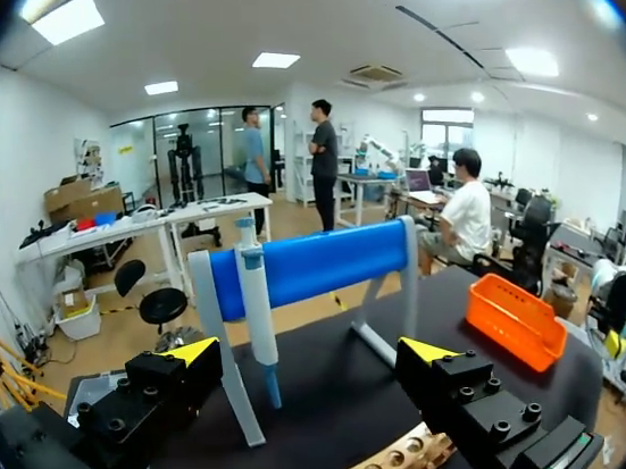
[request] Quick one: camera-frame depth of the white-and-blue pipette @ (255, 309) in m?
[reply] 0.21 meters
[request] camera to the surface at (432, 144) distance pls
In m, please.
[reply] 5.40 meters
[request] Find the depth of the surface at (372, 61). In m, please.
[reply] 2.95 meters
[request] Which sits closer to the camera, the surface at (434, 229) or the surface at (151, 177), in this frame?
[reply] The surface at (434, 229)
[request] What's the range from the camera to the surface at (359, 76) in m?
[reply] 3.69 meters
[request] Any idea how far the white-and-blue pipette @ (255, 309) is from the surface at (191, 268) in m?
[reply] 0.07 meters
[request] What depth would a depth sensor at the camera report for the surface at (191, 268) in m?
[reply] 0.20 meters
